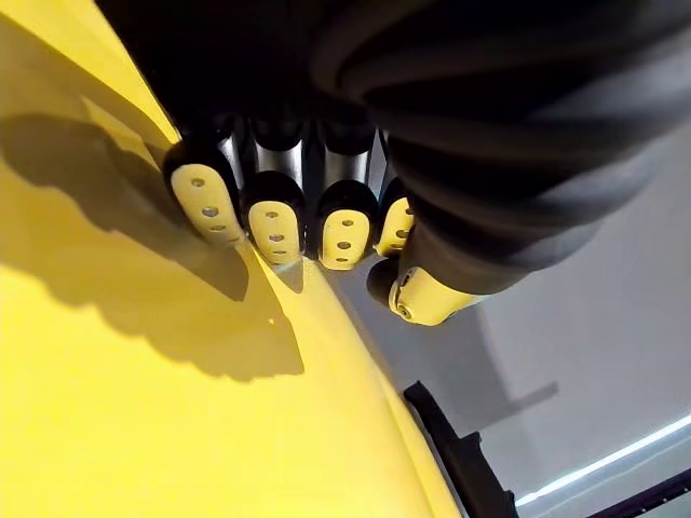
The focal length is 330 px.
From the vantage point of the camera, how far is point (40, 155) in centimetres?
8.3

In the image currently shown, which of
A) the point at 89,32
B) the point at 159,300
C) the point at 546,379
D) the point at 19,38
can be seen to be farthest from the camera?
the point at 546,379

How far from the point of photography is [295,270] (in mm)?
206

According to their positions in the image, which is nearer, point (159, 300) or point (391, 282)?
point (159, 300)

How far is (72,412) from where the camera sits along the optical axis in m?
0.08

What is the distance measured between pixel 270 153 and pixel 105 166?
5.1cm

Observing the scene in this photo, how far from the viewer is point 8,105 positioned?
0.279ft

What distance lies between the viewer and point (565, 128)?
0.151 feet

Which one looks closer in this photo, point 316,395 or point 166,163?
point 166,163

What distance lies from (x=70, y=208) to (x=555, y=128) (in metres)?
0.10

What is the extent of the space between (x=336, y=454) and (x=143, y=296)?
0.344 ft

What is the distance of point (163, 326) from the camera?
69 millimetres

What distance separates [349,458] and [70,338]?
0.418ft

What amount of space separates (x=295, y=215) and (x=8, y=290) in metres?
0.07

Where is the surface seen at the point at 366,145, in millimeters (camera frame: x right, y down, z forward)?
(4, -38, 99)

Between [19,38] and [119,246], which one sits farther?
[19,38]

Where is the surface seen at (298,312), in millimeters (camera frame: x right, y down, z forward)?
(-32, 25, 188)

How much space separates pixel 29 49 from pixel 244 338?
11.9cm

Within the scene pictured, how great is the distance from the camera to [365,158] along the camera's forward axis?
102 mm

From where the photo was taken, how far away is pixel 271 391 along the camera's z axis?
9.9cm

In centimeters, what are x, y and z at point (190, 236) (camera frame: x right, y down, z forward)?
(-5.5, -1.1, 11.0)

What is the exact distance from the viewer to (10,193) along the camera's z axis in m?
0.07

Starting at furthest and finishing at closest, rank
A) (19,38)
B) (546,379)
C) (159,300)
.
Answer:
1. (546,379)
2. (19,38)
3. (159,300)
